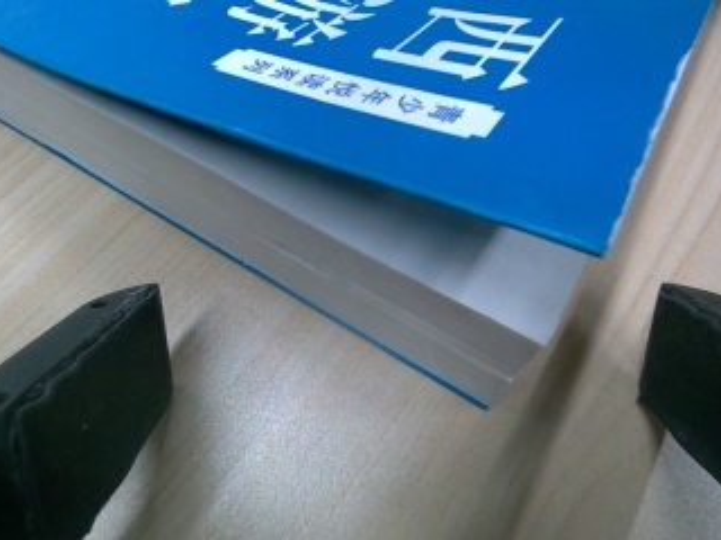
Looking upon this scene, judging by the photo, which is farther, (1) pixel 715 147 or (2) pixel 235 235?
(1) pixel 715 147

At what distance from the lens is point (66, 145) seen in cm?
12.1

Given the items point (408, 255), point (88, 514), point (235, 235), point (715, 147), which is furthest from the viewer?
point (715, 147)

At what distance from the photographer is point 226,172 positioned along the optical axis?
0.305 feet

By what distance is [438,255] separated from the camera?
3.35 inches

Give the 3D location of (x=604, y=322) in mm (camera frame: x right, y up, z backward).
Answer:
(54, -12, -108)

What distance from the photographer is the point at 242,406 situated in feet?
0.327

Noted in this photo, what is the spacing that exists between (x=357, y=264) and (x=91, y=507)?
5.4cm

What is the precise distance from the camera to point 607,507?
3.56 inches

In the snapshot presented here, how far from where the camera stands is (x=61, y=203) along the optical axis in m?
0.122

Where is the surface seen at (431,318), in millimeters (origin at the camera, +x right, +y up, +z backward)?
(13, -9, -89)

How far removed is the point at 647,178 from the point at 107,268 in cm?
13.6

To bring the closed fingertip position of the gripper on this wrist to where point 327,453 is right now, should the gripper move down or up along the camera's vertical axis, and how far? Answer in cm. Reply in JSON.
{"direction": "down", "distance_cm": 2.8}

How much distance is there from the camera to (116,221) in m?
0.119

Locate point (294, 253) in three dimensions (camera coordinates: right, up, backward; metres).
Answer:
(-0.013, 0.003, -0.098)

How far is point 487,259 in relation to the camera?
8.5cm

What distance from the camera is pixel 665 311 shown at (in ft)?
0.263

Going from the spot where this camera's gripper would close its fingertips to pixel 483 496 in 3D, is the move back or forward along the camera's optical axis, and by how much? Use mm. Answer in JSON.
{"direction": "back", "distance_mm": 21}

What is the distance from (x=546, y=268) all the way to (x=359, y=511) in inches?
2.21

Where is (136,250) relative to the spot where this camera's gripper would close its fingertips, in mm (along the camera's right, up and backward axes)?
(-62, 12, -2)

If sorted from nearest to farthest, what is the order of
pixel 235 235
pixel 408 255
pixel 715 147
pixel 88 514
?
pixel 88 514, pixel 408 255, pixel 235 235, pixel 715 147

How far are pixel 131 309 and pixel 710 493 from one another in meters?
0.109

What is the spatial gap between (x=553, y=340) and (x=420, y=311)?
37 millimetres

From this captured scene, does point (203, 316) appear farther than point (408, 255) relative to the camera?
Yes

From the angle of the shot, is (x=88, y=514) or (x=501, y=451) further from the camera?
(x=501, y=451)

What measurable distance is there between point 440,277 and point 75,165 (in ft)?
0.336

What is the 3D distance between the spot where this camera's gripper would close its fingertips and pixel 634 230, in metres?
0.061
